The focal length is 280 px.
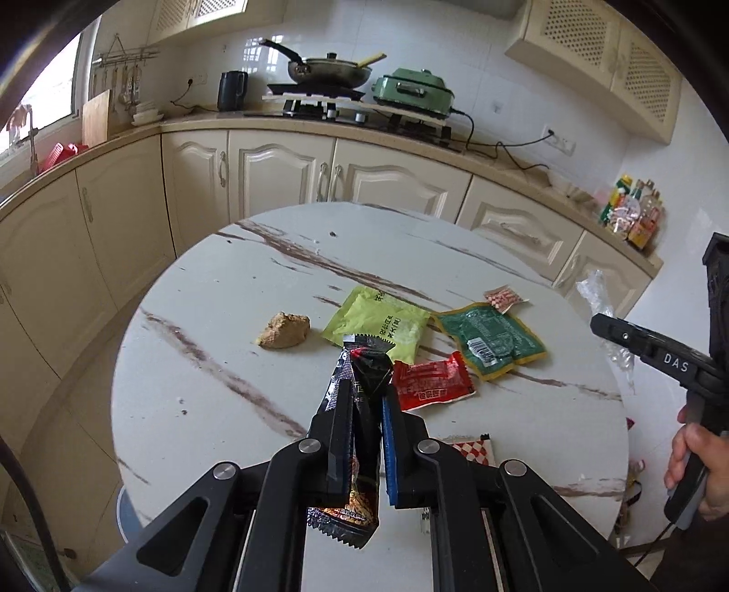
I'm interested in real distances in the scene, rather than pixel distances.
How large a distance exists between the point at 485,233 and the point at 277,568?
0.979 meters

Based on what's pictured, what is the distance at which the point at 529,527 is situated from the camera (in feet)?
0.152

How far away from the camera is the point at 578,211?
2.432 ft

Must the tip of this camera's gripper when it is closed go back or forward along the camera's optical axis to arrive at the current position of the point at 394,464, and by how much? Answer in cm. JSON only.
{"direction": "back", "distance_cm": 5.7}

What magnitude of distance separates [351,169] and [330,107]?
0.975ft

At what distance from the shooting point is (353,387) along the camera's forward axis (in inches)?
4.46

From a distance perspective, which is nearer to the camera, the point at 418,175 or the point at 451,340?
the point at 451,340

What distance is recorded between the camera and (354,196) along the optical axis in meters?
0.901

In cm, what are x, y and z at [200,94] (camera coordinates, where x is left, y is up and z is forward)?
(100.9, 134.9, 115.8)

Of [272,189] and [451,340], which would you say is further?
[272,189]

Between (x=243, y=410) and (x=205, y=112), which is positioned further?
(x=205, y=112)

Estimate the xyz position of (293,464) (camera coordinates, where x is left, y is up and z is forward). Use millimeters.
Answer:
(20, -36, 69)

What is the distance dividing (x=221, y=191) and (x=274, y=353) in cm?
101.0

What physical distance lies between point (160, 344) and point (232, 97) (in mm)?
1547

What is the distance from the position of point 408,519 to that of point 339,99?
1121 mm

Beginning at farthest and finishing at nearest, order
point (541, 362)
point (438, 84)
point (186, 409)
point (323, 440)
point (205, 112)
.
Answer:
point (205, 112)
point (438, 84)
point (541, 362)
point (186, 409)
point (323, 440)

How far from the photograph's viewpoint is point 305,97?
2.660 feet

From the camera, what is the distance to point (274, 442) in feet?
0.718

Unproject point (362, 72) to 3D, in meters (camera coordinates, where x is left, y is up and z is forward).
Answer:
(0.033, 0.905, 0.808)

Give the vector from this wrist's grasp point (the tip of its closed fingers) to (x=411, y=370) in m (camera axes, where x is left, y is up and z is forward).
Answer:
(-0.038, -0.011, 0.157)

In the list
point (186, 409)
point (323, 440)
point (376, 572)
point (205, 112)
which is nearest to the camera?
point (323, 440)

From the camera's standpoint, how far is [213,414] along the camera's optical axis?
22.2 centimetres

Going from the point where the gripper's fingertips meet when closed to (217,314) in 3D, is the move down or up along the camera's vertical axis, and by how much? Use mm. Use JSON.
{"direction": "up", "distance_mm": 44}

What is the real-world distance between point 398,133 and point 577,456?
0.971 metres

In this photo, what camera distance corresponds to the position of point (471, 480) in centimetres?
6.3

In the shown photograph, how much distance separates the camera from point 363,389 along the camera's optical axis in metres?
0.116

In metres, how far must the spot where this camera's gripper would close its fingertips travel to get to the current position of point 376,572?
0.146
